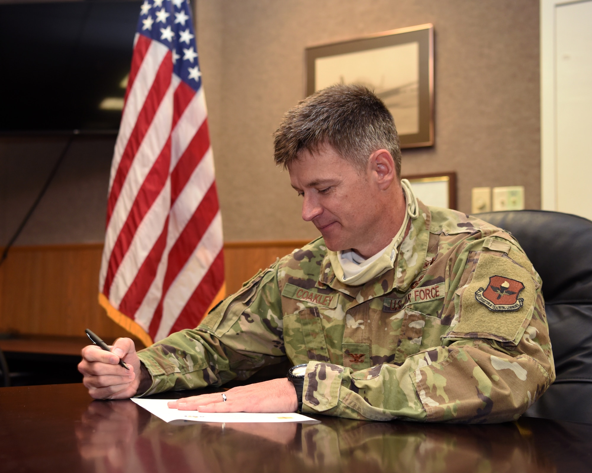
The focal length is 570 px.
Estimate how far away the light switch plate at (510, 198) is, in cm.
261.3
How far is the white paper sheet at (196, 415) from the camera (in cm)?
92.6
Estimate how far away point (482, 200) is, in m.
2.670
